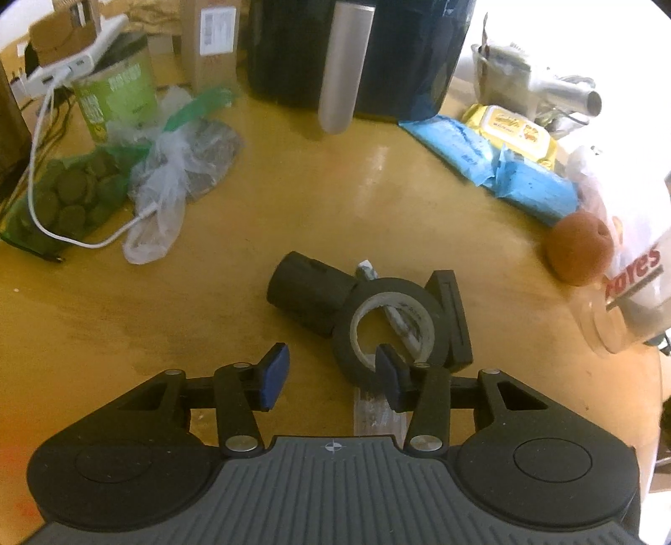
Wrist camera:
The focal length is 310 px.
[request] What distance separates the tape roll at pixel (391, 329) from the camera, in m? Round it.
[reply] 0.21 m
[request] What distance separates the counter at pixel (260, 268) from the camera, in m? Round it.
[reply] 0.22 m
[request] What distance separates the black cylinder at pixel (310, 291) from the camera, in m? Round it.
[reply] 0.18 m
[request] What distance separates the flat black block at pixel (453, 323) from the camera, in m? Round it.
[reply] 0.19 m
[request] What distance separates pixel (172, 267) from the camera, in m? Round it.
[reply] 0.21 m
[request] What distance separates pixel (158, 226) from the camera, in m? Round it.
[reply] 0.22 m
